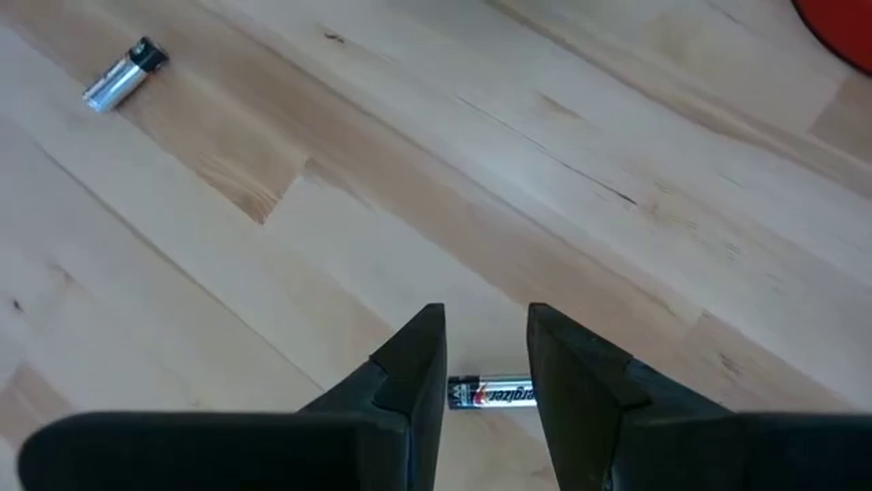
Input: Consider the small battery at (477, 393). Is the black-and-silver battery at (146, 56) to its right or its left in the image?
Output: left
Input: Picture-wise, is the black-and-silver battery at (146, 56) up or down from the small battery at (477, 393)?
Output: up
